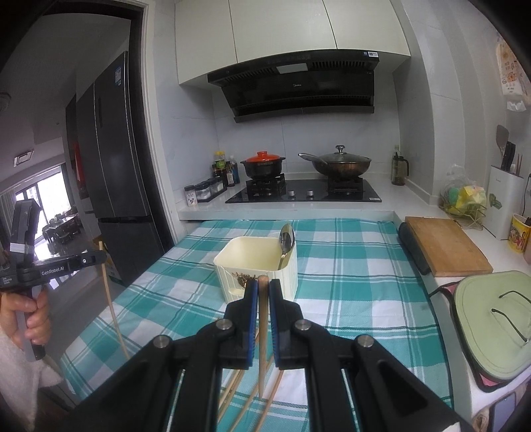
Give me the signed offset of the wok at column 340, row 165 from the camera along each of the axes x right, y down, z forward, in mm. (349, -286, 832)
